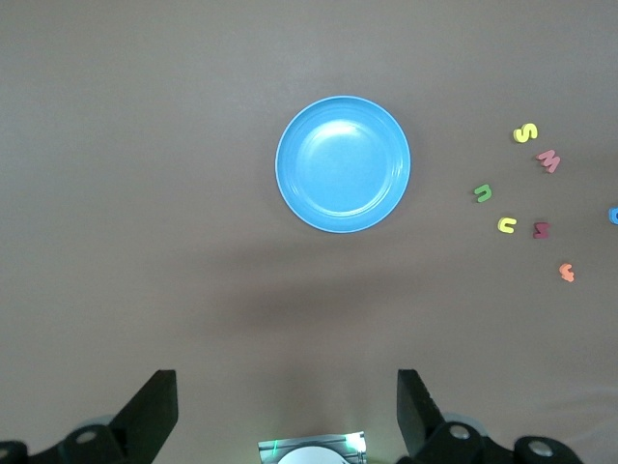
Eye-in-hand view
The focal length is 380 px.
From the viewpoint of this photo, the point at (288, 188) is 556 mm away.
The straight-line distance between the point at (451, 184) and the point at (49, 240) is 636 mm.
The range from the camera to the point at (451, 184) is 579 mm.
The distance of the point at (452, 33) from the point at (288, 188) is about 324 mm.
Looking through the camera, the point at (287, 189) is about 556 mm away.
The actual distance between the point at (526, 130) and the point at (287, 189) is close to 372 mm.
